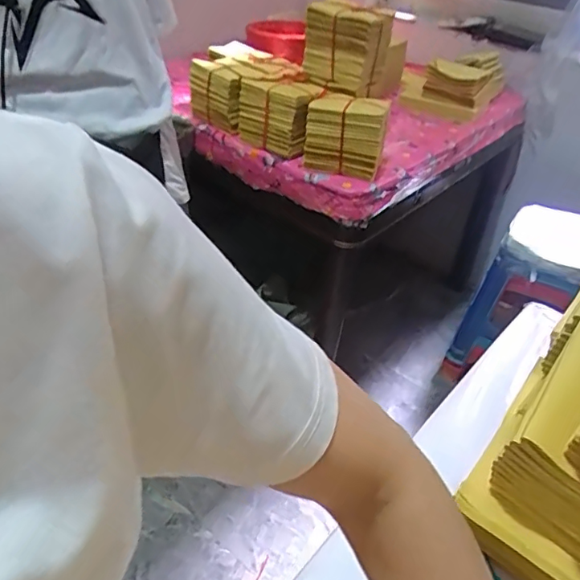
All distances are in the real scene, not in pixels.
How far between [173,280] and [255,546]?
1348 millimetres

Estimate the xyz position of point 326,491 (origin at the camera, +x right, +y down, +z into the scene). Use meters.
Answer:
(0.019, 0.107, 0.284)

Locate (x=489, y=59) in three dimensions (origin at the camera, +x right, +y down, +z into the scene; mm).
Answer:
(616, -712, 1650)

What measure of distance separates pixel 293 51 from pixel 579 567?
1.614 metres

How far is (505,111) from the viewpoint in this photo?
1755mm

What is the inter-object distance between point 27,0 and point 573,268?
1426mm

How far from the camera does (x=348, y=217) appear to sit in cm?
121.9

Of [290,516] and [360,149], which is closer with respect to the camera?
[360,149]

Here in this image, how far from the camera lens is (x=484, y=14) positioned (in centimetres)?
177.5

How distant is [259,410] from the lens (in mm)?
222

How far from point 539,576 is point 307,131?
0.992 meters

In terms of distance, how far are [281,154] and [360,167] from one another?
197 millimetres

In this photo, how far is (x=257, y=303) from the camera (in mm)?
238

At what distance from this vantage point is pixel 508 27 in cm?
172.6

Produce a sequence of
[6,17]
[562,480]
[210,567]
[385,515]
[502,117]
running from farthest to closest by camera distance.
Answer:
[502,117] > [210,567] > [6,17] > [562,480] > [385,515]

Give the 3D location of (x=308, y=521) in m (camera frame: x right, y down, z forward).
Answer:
(0.048, 0.615, 1.421)

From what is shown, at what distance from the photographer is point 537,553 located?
0.405 m

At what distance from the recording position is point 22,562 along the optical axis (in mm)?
156

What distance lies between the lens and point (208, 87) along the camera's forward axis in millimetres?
1338

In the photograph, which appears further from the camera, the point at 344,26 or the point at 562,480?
the point at 344,26

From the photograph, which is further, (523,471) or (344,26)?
(344,26)

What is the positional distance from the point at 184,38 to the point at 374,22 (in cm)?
85.3

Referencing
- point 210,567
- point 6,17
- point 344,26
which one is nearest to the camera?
point 6,17
